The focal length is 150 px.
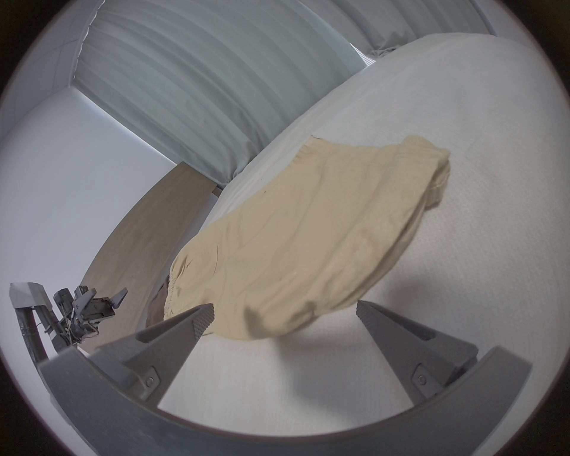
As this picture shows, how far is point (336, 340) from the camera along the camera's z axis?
0.076 m

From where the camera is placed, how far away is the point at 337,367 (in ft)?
0.214

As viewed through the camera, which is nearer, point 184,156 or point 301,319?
point 301,319

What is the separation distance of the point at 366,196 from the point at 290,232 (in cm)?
8.0

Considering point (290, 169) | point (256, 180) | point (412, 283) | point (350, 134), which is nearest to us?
point (412, 283)

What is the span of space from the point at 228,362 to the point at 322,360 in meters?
0.117

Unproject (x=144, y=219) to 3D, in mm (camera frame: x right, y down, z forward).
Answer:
(-901, -52, 773)

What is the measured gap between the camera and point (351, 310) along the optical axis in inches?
3.20

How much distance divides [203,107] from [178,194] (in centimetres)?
66.3

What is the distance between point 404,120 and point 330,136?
147mm

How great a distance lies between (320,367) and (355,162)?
18.0cm

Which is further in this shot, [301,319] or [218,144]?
[218,144]

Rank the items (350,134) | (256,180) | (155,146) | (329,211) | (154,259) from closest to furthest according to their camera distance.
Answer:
(329,211) → (350,134) → (256,180) → (154,259) → (155,146)

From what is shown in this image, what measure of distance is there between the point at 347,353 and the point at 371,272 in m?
0.048

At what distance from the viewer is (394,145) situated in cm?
11.6

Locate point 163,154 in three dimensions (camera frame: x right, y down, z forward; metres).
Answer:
(-1.105, -0.664, 1.089)

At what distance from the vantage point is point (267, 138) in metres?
1.011

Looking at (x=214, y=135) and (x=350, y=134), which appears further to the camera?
(x=214, y=135)

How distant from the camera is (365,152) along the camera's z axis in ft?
0.456

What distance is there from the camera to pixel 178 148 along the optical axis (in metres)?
1.052

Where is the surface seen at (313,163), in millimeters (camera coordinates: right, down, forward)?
(45, -101, 228)

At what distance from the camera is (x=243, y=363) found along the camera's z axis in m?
0.114

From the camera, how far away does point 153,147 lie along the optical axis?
1029 millimetres
